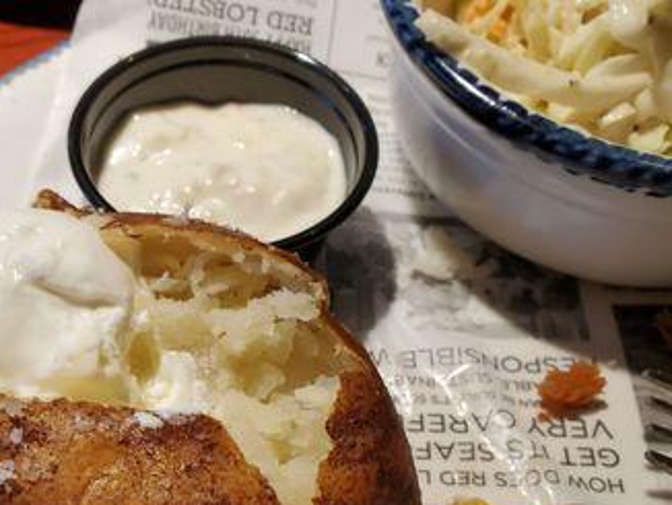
The length of the black plastic ramekin is what? Give it in meters. Leave out the unit.
0.069
The baked potato is how far from the camera? Give it in meters. Leave out the unit.
0.267
